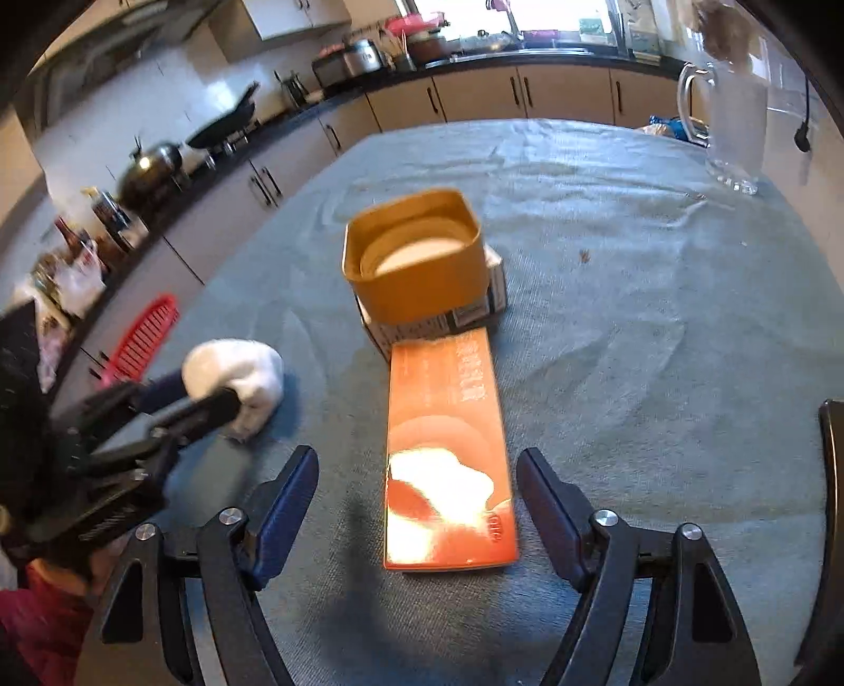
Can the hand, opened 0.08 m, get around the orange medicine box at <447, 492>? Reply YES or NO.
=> YES
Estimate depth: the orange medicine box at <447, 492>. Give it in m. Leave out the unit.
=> 0.11
